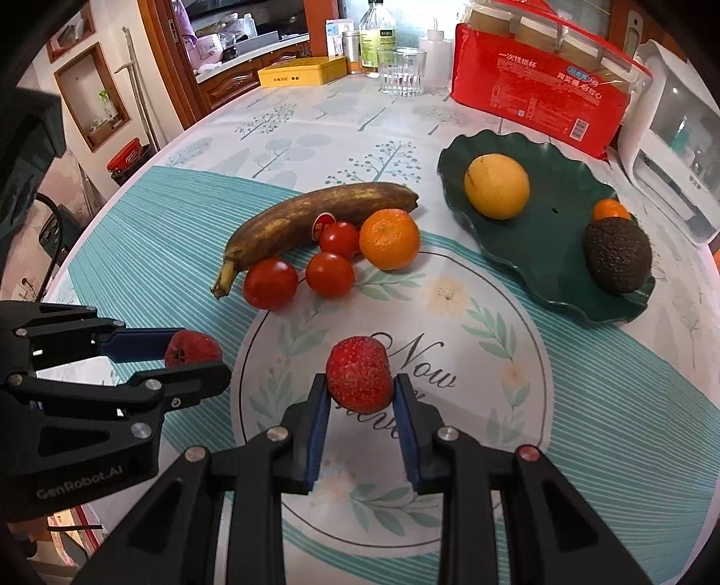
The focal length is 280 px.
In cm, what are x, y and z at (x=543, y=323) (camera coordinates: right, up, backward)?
(12.7, -1.0, -16.2)

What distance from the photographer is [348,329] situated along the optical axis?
16.9 cm

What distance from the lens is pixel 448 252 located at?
7.53 inches

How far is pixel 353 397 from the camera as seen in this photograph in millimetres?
104

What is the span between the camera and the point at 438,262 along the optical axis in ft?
0.615

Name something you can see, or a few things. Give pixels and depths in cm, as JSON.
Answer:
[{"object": "green plate", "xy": [553, 252], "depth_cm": 18.2}, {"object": "banana", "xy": [310, 218], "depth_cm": 17.7}]

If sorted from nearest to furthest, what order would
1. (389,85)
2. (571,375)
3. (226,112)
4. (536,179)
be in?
(571,375) → (536,179) → (389,85) → (226,112)

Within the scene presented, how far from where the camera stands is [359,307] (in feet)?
0.575

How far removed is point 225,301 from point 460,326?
163mm

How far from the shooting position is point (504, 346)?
157mm

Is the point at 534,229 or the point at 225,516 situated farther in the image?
the point at 534,229

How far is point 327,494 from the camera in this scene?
125mm

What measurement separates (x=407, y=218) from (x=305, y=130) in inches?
9.49

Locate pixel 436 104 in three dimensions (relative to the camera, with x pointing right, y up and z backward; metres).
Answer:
(0.118, 0.322, -0.331)

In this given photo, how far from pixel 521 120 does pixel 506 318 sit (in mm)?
368

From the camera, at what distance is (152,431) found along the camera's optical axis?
64mm

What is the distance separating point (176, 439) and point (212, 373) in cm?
8.0

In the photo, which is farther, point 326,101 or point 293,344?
point 326,101
